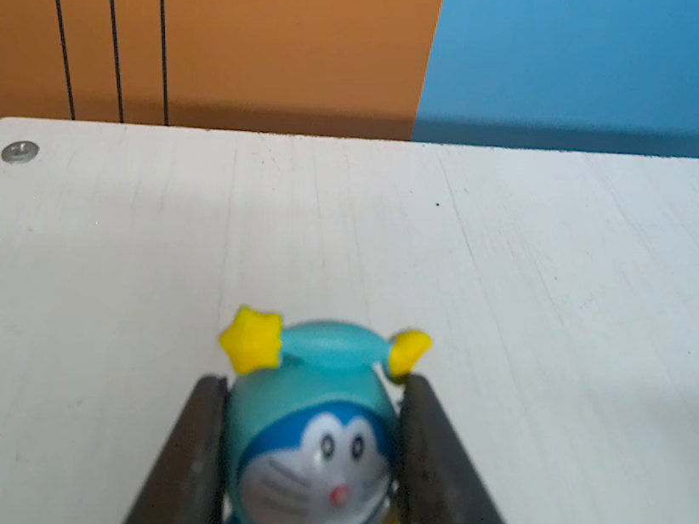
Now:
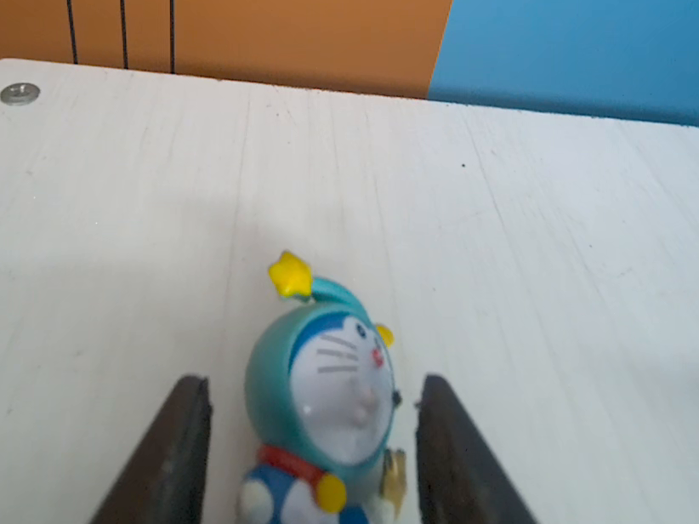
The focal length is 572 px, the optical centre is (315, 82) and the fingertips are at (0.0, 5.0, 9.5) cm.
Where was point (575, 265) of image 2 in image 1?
[540, 298]
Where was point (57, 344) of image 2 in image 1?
[60, 393]
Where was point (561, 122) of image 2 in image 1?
[532, 157]
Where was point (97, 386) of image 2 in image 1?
[98, 431]
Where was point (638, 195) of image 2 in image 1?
[602, 226]
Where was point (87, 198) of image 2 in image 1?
[84, 252]
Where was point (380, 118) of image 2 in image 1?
[360, 161]
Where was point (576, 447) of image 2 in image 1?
[537, 471]
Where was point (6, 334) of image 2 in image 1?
[13, 386]
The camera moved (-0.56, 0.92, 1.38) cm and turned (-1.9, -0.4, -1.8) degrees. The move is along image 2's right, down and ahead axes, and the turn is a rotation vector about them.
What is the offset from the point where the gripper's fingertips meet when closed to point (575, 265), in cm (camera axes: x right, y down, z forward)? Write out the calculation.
Match in image 1: (540, 298)
Lens distortion: small
Corrected for the turn = (540, 298) rotated by (1.9, 0.4, 1.8) degrees = (535, 284)
Disparity in x = 535 - 575 = -40 px
Pixels from centre = 535 - 315 = 220 px
Depth = (focal length * move right - pixels from centre * move ahead) / disparity = (572 * (-0.56) - 220 * 1.38) / (-40) = (-320.32 - 303.6) / (-40) = -623.92 / (-40) = 15.6 cm
Right of the camera ≈ 7.1 cm
Down from the camera ≈ 4.7 cm
Offset = (right, down, depth) - fingertips = (7.1, 4.7, 15.6) - (0.0, 5.0, 9.5) = (7.1, -0.3, 6.1) cm
Would closing now pinch that exact spot? no
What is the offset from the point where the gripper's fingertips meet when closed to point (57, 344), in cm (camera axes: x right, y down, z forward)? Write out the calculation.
Match in image 1: (60, 393)
Lens distortion: small, but non-square pixels can throw off triangulation
Depth by eye ≈ 12.5 cm
Right of the camera ≈ -5.6 cm
Down from the camera ≈ 5.4 cm
Offset = (right, down, depth) - fingertips = (-5.6, 5.4, 12.5) - (0.0, 5.0, 9.5) = (-5.6, 0.4, 3.0) cm
Would closing now pinch that exact spot? no
